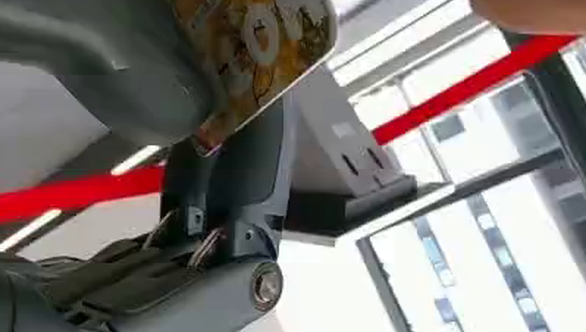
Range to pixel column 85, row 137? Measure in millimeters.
It's 3189 millimeters away.
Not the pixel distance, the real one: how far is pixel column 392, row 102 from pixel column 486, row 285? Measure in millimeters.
The distance is about 1093 millimeters.
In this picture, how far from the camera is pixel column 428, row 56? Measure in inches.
Roughly 138.9 inches.
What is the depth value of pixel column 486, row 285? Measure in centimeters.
It's about 351.5 centimeters away.
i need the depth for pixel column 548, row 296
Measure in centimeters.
It's about 342.6 centimeters away.
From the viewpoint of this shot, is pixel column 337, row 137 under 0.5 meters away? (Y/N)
N.
